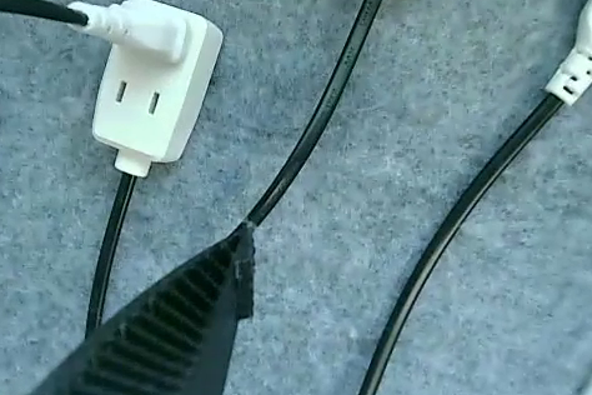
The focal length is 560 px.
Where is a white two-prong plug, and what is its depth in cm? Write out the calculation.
Pixel: (166, 46)
Endpoints: (99, 91), (213, 70)
Size in pixels = √((213 − 99)² + (91 − 70)²) = 116 px
Real size ≈ 3.7 cm
Depth = focal length × real size ÷ size in pixels = 560 × 3.7 ÷ 116 = 17.9 cm
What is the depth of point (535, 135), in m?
0.17
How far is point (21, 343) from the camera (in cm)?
20.3
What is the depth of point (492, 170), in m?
0.17
